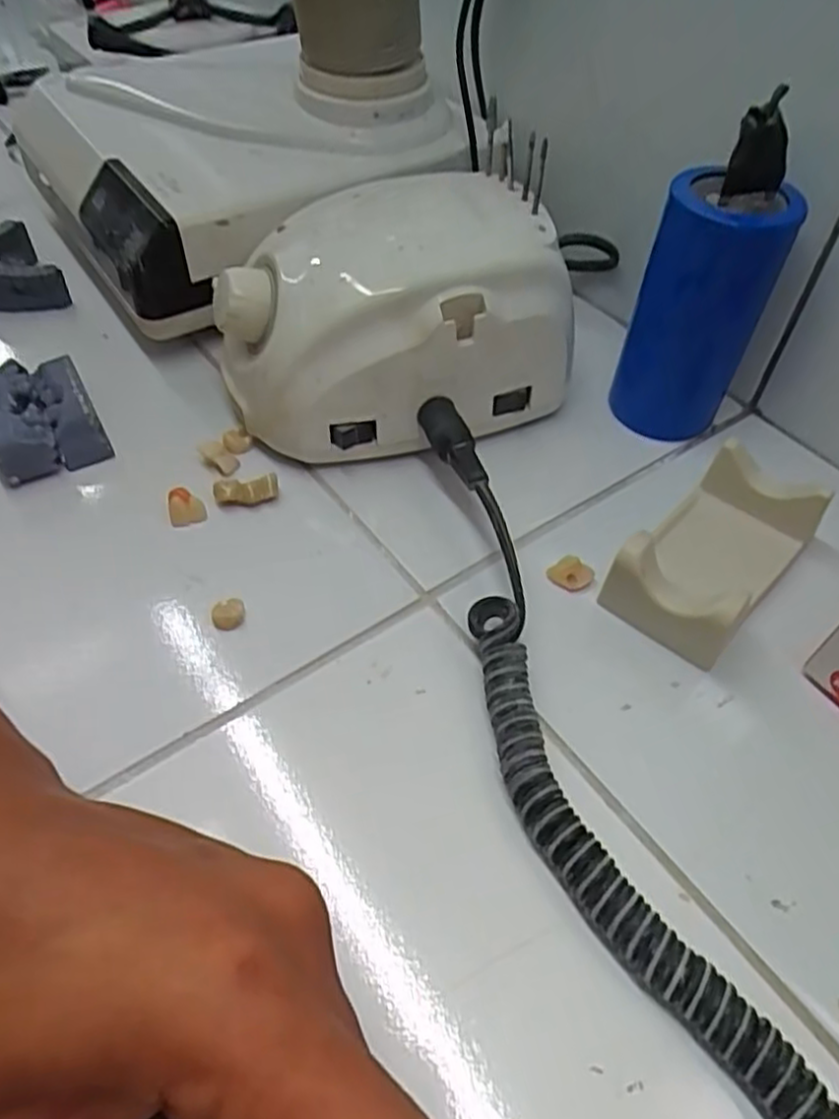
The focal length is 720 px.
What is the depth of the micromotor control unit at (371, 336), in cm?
30.4
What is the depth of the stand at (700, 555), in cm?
27.0
